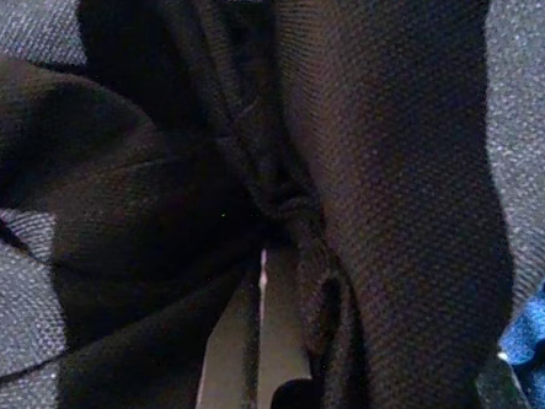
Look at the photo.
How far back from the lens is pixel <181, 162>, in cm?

9.9

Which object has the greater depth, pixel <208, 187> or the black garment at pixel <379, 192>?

pixel <208, 187>

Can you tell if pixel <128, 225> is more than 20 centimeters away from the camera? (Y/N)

N

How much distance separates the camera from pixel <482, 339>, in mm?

66

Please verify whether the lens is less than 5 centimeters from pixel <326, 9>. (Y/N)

N

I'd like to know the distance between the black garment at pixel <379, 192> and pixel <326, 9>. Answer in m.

0.026

